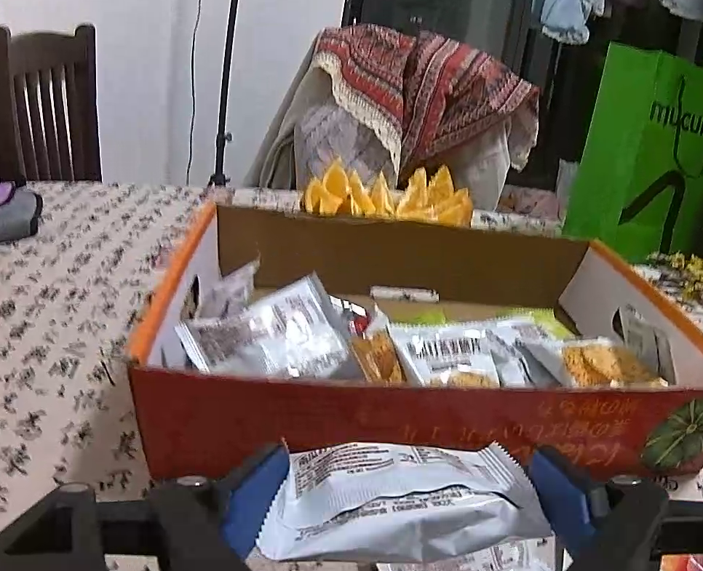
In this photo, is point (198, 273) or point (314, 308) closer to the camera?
point (314, 308)

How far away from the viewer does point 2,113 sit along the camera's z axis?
2.340 ft

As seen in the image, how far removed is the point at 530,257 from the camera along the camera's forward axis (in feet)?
1.474

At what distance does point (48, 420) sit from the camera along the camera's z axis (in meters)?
0.271

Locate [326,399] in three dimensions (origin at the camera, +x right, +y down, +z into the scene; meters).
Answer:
(-0.011, 0.047, 0.221)

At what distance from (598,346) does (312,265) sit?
0.766 ft

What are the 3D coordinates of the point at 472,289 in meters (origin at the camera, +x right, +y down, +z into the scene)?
(0.104, 0.003, 0.461)

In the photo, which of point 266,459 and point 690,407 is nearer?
point 266,459

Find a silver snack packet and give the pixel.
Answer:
(402, 503)

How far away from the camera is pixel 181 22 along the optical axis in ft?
5.328

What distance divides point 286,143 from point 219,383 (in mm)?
1072

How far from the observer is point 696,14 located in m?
2.389

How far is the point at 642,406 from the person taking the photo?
24.1cm

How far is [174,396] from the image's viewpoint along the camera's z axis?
0.218 meters

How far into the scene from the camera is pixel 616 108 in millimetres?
582

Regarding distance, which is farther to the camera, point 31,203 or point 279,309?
point 31,203

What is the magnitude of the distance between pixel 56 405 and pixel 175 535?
0.254m

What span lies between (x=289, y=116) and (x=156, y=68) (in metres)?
0.701
